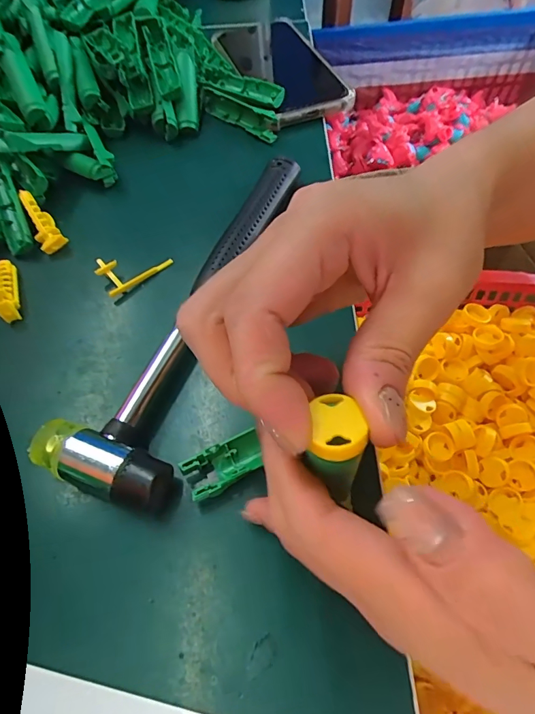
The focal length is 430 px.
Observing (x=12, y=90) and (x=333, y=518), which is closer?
(x=333, y=518)

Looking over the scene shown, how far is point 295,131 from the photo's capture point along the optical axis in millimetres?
335

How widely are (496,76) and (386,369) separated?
140.0 cm

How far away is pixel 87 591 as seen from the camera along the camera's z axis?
0.18m

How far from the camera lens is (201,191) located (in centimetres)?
32.2

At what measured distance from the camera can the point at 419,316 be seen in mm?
132

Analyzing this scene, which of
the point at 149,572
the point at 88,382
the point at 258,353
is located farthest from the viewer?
the point at 88,382

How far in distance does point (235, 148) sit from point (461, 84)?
1151 millimetres

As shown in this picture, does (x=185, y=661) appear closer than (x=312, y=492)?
No

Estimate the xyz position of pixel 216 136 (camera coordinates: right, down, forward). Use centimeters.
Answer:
(-4.1, -17.4, 33.8)

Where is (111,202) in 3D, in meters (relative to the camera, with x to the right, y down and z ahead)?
(-0.112, -0.110, 0.305)

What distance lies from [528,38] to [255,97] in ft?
3.82

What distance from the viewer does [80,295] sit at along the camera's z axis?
261mm

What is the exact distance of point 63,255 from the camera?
27.7 centimetres

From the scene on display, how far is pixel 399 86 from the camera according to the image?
3.750 ft

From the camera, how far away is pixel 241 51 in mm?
508

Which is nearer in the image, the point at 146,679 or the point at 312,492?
the point at 312,492

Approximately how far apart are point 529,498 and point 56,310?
31.1 cm

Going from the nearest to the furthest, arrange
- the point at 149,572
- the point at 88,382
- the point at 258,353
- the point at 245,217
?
the point at 258,353
the point at 149,572
the point at 88,382
the point at 245,217

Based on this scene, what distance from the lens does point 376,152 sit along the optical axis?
94.1 centimetres

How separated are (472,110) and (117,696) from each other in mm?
1211

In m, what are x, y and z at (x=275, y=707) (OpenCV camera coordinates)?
(0.003, 0.128, 0.156)
